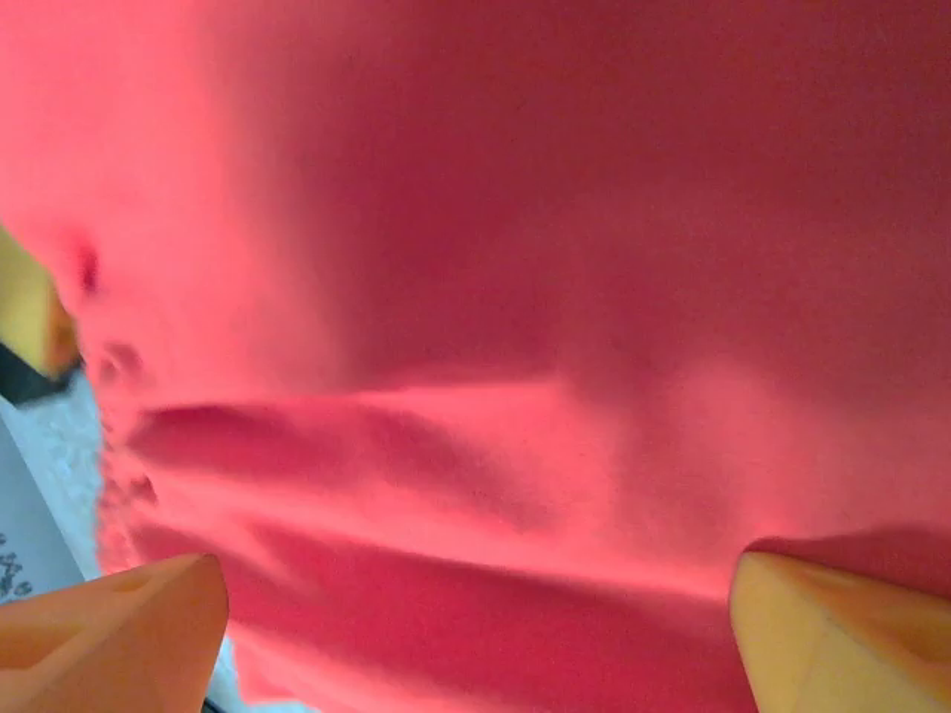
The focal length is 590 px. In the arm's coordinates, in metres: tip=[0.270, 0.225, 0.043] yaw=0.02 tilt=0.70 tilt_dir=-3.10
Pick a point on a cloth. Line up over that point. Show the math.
Cloth: at (520, 372)
Spot straight below the gripper: (544, 522)
Offset right in the picture ≈ -0.007 m
Offset up in the picture ≈ 0.027 m
Picture right, in the arm's axes = (cos(yaw), sin(yaw)) = (cos(0.02), sin(0.02)) = (1.000, 0.020)
Picture up, in the arm's axes = (-sin(yaw), cos(yaw)) = (-0.020, 1.000)
Move = offset right × picture right + offset up × picture up = -0.007 × (1.000, 0.020) + 0.027 × (-0.020, 1.000) = (-0.008, 0.027) m
Goal = tip + move = (0.270, 0.225) + (-0.008, 0.027) = (0.262, 0.252) m
Length of the move = √((-0.008)² + 0.027²) = 0.028 m
Lined up to begin with (within 0.02 m)? 0.028 ≥ 0.02, so no
